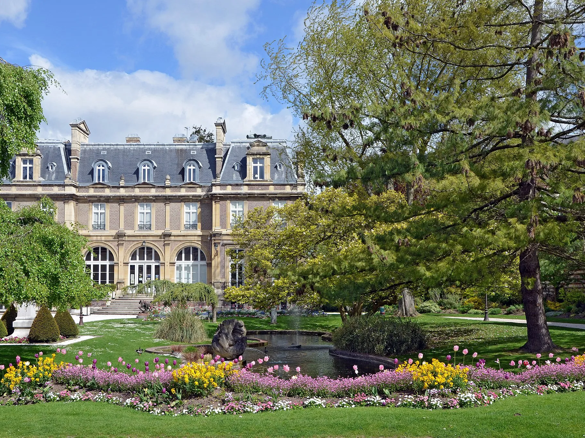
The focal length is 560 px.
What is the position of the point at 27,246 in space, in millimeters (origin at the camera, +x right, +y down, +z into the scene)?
(-4351, 449, 9150)

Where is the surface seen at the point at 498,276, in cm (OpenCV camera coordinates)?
(408, 115, 1132)

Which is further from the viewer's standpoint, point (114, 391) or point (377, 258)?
point (377, 258)

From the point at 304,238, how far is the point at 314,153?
16.3ft

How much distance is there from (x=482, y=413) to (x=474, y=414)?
0.12m

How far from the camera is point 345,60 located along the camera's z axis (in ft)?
69.7

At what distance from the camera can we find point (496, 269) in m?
11.4

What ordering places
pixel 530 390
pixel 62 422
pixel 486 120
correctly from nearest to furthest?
pixel 62 422, pixel 530 390, pixel 486 120

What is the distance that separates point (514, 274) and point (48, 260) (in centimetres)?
1435

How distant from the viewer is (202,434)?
7.23 meters

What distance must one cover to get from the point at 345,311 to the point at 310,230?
3.27 m

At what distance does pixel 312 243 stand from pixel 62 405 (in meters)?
12.2

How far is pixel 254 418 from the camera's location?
314 inches

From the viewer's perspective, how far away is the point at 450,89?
12467mm

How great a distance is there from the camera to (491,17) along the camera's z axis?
14.6m

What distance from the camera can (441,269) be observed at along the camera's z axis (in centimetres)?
1079

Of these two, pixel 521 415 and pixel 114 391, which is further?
pixel 114 391

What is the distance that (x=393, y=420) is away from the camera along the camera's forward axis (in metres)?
7.70

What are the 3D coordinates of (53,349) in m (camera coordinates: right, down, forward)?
(-6.45, 3.52, 15.07)

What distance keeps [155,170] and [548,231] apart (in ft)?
110

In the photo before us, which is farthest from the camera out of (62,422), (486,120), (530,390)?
(486,120)

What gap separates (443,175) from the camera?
11.1 metres

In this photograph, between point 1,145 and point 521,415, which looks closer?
point 521,415
